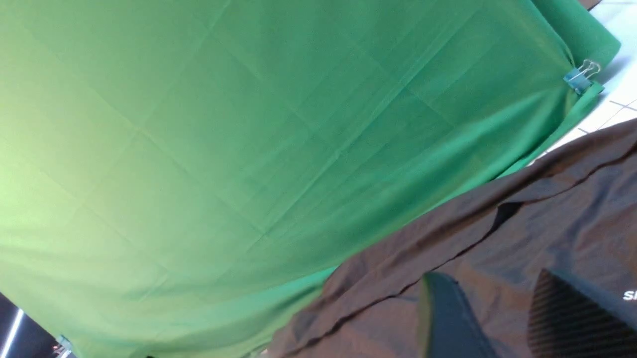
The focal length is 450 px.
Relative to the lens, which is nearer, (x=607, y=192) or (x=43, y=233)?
(x=607, y=192)

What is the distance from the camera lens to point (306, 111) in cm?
64.6

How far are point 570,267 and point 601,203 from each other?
7.7cm

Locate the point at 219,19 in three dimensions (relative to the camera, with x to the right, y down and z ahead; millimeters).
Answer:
(-142, -221, 595)

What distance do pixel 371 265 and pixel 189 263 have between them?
1.031 ft

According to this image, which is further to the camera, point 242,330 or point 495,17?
point 242,330

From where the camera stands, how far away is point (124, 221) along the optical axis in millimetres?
754

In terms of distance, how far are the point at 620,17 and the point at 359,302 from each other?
1.993 feet

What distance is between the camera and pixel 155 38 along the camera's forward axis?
0.615 metres

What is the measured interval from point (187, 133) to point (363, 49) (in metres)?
0.285

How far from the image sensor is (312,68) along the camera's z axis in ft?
2.030

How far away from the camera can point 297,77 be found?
62.5 cm

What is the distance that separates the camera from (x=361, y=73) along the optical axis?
617mm

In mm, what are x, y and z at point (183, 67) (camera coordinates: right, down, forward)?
(-200, -167, 629)

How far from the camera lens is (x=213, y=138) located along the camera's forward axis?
0.675 meters

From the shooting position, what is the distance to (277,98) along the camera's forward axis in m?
0.641

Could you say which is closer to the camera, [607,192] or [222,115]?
[607,192]

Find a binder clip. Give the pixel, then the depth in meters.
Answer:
(580,74), 0.584 meters
